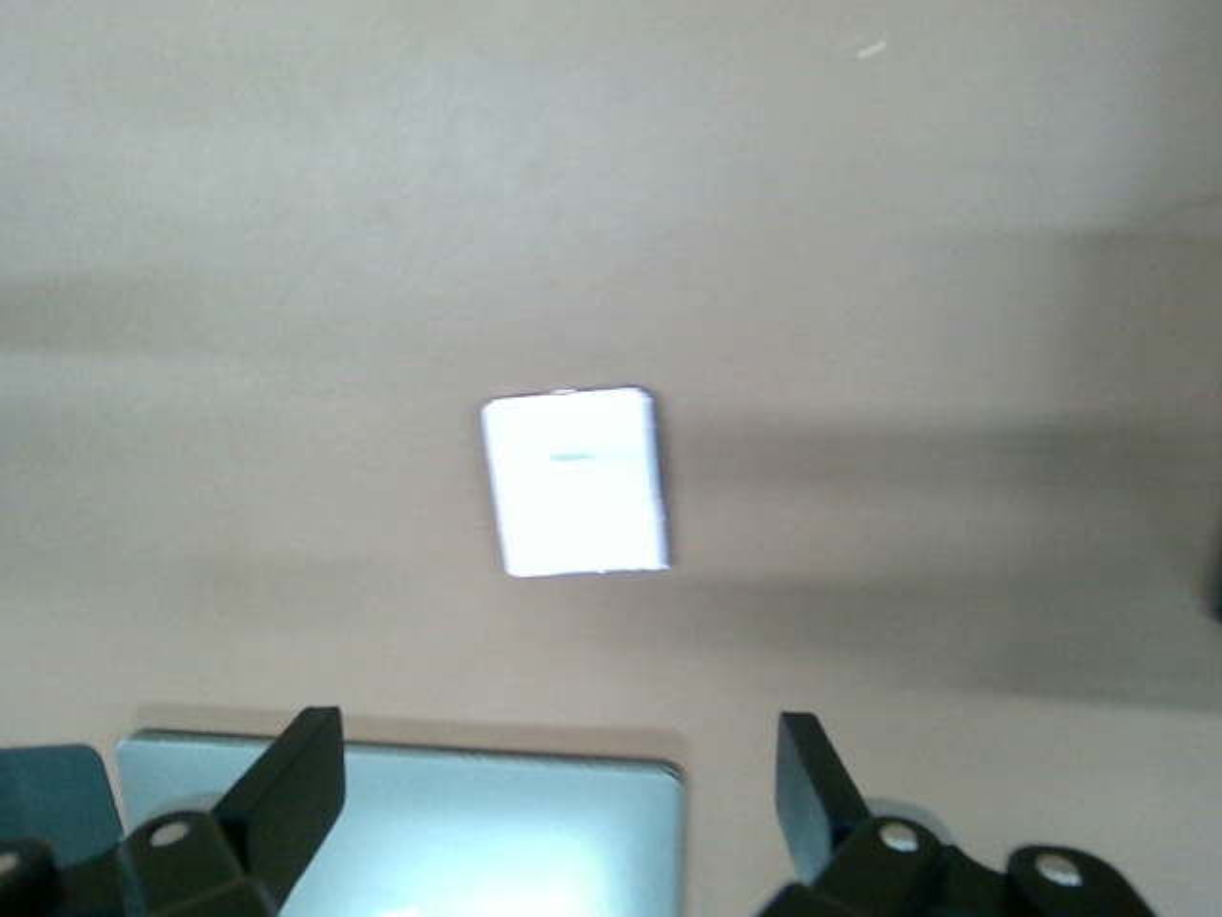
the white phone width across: 8 centimetres
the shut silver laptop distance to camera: 40 centimetres
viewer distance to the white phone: 35 centimetres
